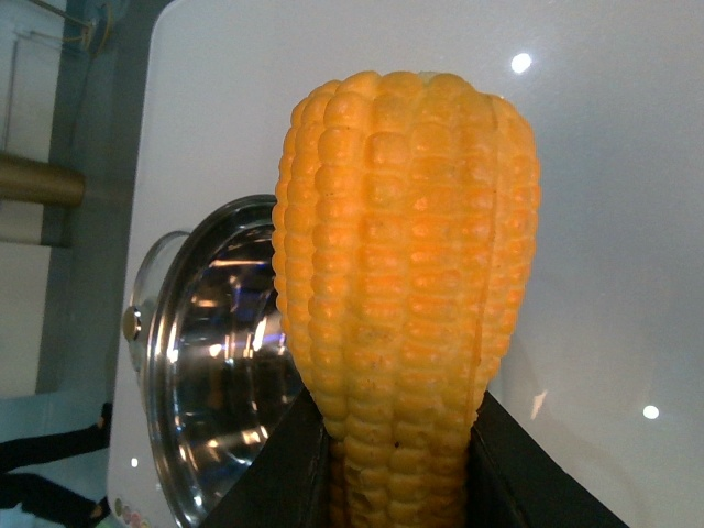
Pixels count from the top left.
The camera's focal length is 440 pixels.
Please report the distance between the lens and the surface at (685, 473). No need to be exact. roughly 25 cm
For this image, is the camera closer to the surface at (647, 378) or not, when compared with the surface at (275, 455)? no
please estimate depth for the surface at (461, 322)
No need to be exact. roughly 7 cm
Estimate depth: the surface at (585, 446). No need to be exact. roughly 28 cm
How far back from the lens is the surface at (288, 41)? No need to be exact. roughly 50 cm
